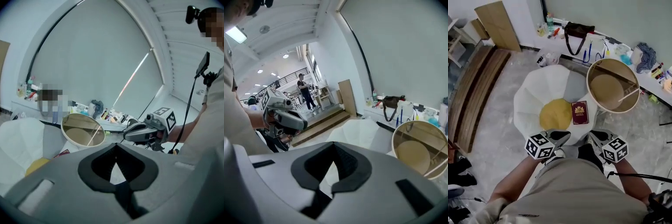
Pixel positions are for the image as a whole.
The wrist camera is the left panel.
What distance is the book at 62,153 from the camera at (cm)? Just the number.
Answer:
48.8
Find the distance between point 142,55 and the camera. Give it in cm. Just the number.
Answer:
121.9
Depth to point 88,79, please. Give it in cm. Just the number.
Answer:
103.9
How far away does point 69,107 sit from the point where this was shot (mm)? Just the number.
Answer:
975
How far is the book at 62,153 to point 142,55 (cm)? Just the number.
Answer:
224.2
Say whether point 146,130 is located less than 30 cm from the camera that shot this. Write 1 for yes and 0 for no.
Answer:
1
